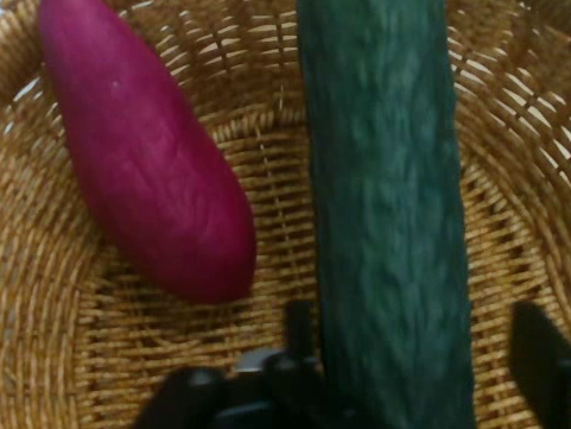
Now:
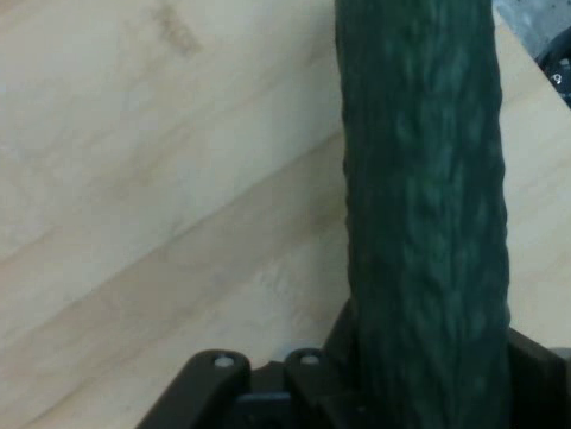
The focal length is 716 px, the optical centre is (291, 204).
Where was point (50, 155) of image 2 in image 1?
out of view
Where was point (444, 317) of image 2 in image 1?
moved
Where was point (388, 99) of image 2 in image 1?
moved
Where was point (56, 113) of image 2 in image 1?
out of view
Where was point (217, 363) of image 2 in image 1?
on the gripper
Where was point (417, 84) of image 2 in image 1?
moved
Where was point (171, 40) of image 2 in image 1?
out of view
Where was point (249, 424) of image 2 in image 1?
moved
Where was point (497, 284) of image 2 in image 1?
moved
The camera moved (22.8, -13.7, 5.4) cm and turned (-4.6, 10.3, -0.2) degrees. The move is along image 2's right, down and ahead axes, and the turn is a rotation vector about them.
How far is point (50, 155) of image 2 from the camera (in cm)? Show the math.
Same point in image 1: out of view, so can't triangulate
Depth ≈ 23.7 cm
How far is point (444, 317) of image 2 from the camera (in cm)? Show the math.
Same point in image 1: it moved, so can't triangulate
Depth ≈ 13.4 cm
